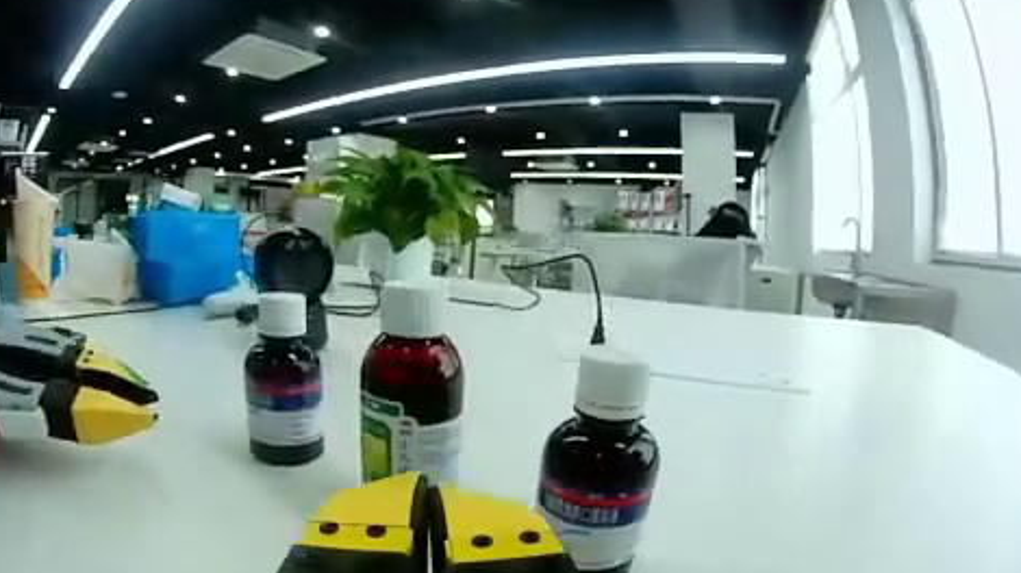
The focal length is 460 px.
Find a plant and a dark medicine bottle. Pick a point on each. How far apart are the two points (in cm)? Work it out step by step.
Plant: at (407, 196), depth ≈ 91.0 cm
Dark medicine bottle: at (600, 467), depth ≈ 14.2 cm
Gap in the image plane ≈ 23.4 cm
Depth gap = 91.0 - 14.2 = 76.8 cm
Total distance = √(gap in the image plane² + depth gap²) = √(23.4² + 76.8²) = 80.3 cm
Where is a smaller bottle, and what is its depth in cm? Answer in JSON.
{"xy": [281, 363], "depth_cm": 23.9}
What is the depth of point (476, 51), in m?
4.055
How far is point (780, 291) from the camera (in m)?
2.127
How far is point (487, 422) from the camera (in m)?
0.331
